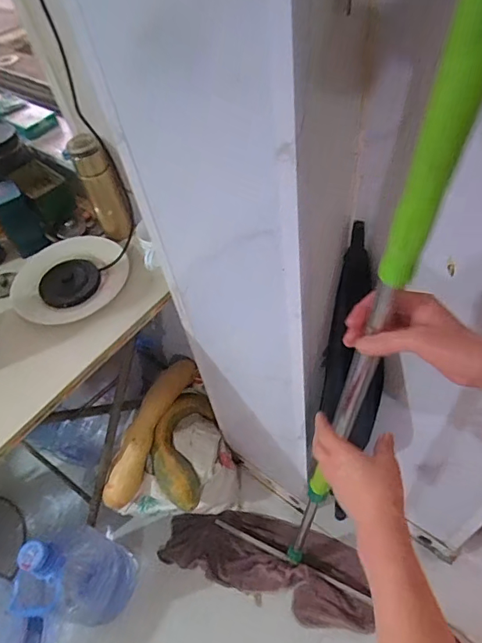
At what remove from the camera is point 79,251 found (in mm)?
983

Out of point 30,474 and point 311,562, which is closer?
point 311,562

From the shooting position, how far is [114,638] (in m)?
1.199

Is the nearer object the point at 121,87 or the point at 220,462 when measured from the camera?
the point at 121,87

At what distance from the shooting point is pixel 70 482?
1.384m

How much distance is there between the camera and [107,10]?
1.551ft

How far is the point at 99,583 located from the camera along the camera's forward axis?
1202 millimetres

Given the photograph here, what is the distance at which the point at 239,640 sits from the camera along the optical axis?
1199 mm

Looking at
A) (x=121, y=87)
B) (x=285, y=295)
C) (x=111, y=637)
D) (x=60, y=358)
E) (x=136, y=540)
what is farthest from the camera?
(x=136, y=540)

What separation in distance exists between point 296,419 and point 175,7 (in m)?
0.698

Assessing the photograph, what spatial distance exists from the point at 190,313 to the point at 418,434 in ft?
1.687

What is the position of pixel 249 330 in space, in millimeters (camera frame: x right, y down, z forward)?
(14, 15, 784)

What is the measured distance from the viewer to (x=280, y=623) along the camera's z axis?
1202 millimetres

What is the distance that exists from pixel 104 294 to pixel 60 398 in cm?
25.2

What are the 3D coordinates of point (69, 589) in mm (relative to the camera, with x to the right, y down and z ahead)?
(-440, 688, 1157)

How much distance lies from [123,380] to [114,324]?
24.2 centimetres

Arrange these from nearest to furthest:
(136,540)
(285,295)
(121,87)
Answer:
(121,87)
(285,295)
(136,540)

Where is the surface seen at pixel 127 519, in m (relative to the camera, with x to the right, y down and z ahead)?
(-0.347, 0.604, 1.373)

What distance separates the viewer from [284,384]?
2.696ft

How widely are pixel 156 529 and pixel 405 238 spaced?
1.316 meters

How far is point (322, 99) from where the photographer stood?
1.590ft
